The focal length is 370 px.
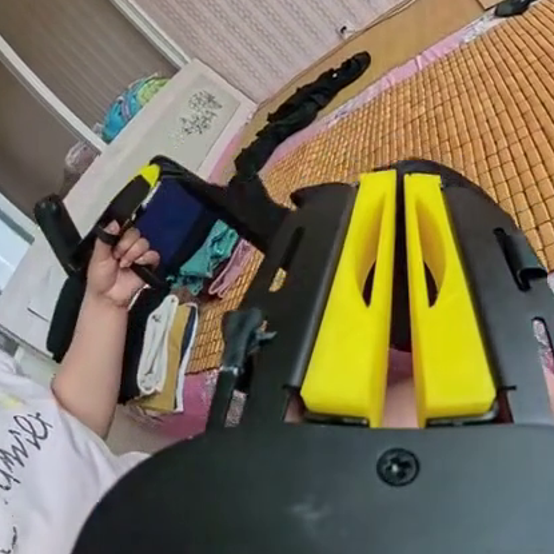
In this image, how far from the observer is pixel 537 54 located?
571mm

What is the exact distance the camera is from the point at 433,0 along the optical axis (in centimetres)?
118.9

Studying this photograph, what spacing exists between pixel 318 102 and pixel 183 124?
2.950 ft

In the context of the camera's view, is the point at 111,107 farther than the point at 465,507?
Yes

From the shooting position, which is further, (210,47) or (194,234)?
(210,47)

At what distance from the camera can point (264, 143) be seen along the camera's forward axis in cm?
150.7

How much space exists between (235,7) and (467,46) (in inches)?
63.83

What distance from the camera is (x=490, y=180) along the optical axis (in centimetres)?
54.4

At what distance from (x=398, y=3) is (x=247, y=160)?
1212 mm

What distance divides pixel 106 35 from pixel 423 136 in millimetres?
2212

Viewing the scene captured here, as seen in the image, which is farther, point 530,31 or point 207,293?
point 207,293

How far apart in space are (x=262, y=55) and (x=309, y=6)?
45.2 cm

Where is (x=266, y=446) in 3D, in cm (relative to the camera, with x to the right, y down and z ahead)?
(-0.3, 2.7, 5.9)

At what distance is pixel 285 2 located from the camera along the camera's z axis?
1.755m

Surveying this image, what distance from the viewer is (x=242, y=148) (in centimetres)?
169.6

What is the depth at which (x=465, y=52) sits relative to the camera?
0.807m

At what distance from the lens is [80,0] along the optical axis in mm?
1831

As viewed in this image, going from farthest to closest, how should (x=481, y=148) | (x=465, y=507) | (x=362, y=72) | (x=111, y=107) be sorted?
(x=111, y=107), (x=362, y=72), (x=481, y=148), (x=465, y=507)

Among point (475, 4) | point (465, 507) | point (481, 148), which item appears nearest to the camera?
point (465, 507)

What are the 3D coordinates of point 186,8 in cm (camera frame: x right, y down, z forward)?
(-67.5, -156.2, 193.2)

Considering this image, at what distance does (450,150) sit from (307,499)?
76.5 centimetres

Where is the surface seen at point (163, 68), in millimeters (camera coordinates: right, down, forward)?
(-818, -1272, 2194)

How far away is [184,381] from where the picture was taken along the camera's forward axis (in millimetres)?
1063
